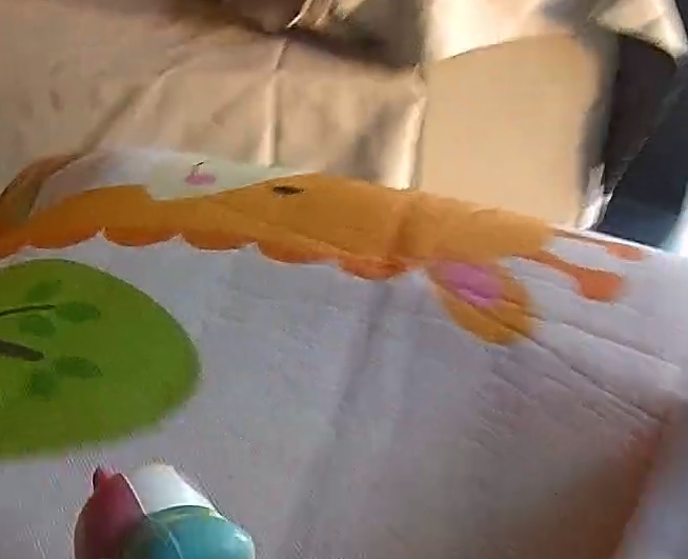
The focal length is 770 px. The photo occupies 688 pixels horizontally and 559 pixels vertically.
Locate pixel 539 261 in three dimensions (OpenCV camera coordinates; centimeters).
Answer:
(9.8, -1.1, 38.4)

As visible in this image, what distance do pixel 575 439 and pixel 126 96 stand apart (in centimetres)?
73.1

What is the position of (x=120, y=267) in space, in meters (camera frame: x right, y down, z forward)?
(-0.108, -0.007, 0.372)

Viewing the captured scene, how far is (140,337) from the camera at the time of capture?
1.086 feet

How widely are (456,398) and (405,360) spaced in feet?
0.096

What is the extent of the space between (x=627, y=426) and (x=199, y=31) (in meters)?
0.781

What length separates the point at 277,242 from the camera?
393 millimetres

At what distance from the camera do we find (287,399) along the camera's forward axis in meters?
0.306

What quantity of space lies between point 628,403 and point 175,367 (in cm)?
19.0

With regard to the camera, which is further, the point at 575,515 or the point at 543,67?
the point at 543,67

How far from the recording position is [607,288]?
370 millimetres

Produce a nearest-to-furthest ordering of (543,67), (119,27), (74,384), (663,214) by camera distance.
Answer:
(74,384), (543,67), (119,27), (663,214)

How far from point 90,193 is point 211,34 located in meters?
0.530

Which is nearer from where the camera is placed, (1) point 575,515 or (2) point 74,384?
(1) point 575,515

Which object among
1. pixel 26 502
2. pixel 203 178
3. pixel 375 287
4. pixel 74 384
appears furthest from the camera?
pixel 203 178

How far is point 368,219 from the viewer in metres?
0.417

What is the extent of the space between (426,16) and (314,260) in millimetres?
516

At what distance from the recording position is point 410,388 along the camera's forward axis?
314 millimetres

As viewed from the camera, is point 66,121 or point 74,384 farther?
point 66,121

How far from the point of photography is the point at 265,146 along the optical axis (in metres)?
0.901

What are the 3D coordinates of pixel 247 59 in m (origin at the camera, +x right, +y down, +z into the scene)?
(-0.104, -0.256, 0.883)

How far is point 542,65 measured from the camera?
0.845 meters

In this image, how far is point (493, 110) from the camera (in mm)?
878
